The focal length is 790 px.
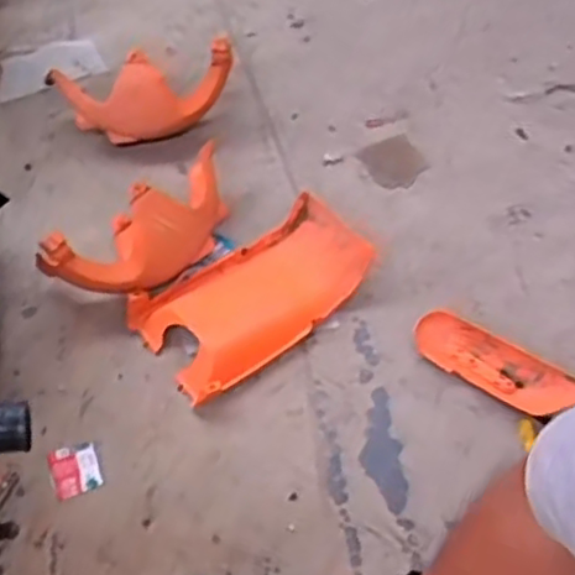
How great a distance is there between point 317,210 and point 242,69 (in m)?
0.538

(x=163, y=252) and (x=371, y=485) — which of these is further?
(x=163, y=252)

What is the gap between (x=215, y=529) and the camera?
4.500 ft

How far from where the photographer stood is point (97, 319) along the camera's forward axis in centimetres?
166.9

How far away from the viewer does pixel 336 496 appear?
142.0 centimetres

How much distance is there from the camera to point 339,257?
162.3cm

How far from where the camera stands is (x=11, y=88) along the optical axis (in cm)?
210.2

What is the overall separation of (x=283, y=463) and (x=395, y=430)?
0.221 m

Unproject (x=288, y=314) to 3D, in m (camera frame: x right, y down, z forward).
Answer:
(0.000, 0.057, 1.621)

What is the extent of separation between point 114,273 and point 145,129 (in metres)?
0.506

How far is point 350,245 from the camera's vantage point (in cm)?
162.3

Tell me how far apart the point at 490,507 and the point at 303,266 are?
114.3 cm

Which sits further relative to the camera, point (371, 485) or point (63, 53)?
point (63, 53)

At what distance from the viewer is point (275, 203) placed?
1934 mm

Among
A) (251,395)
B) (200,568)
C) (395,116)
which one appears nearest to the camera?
(200,568)

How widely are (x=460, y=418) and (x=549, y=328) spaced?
11.12 inches

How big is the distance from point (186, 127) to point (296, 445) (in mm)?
870

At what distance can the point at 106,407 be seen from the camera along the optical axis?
5.058 ft

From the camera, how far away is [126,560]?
4.440 feet

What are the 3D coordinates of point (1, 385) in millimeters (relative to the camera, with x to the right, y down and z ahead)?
(-592, 202, 1600)

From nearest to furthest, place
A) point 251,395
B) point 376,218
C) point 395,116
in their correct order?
point 251,395, point 376,218, point 395,116

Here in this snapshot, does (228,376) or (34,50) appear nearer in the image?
(228,376)

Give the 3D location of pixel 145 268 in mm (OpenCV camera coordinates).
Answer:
(-291, -37, 1593)
